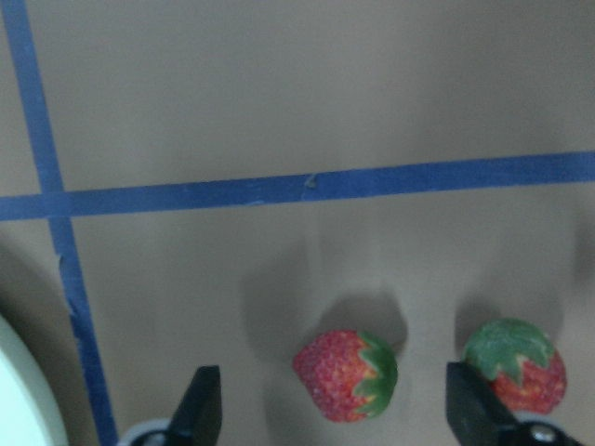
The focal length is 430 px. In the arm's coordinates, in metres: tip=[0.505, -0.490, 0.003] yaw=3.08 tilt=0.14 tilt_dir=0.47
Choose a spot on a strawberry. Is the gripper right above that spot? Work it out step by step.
Strawberry: at (346, 369)
Spot straight below the gripper: (331, 379)
Error right in the picture: about 0.006 m
Error up in the picture: about 0.016 m
Picture right, in the arm's axes = (cos(yaw), sin(yaw)) = (cos(3.08), sin(3.08)) = (-0.998, 0.062)
Picture up, in the arm's axes = (-sin(yaw), cos(yaw)) = (-0.062, -0.998)
Move = error right * picture right + error up * picture up = 0.006 * (-0.998, 0.062) + 0.016 * (-0.062, -0.998) = (-0.007, -0.016) m
Goal = tip + move = (0.505, -0.490) + (-0.007, -0.016) = (0.498, -0.506) m
Distance to move = sqrt((-0.007)^2 + (-0.016)^2) = 0.017 m
Lined up (within 0.02 m)? 0.017 < 0.02, so yes
